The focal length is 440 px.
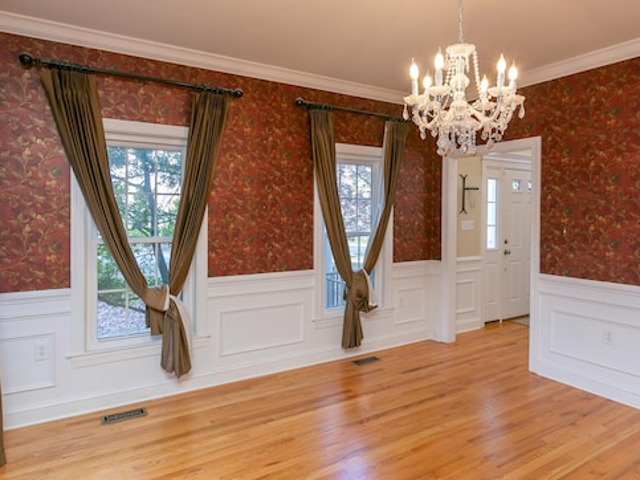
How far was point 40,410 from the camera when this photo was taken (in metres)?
3.10

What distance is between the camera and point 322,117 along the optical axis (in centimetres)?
410

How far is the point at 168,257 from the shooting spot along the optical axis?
11.8ft

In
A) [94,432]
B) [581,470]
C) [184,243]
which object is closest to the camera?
[581,470]

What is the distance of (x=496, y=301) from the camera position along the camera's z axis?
5.98 m

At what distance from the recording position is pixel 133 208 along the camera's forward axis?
347cm

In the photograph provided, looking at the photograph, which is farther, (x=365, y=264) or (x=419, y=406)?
(x=365, y=264)

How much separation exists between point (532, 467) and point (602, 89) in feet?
9.41

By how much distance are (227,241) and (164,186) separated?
0.67 m

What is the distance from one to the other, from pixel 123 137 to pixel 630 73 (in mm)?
3863

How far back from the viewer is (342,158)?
4.47 meters

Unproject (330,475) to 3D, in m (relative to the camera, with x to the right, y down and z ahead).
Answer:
(0.06, 1.29, 2.47)

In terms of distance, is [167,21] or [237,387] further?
[237,387]

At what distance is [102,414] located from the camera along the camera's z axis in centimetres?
323

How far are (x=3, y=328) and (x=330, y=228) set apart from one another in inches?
103

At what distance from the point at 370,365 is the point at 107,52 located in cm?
343

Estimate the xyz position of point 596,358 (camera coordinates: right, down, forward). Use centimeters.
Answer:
(226, 96, 359)

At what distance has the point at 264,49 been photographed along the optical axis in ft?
11.3

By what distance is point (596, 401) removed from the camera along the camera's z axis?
3.41 m

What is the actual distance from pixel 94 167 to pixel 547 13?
3.18 metres

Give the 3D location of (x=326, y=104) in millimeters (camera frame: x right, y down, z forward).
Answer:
(65, -1307, 4240)

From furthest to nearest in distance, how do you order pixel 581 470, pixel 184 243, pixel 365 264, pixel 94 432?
pixel 365 264, pixel 184 243, pixel 94 432, pixel 581 470

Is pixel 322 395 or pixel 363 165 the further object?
pixel 363 165
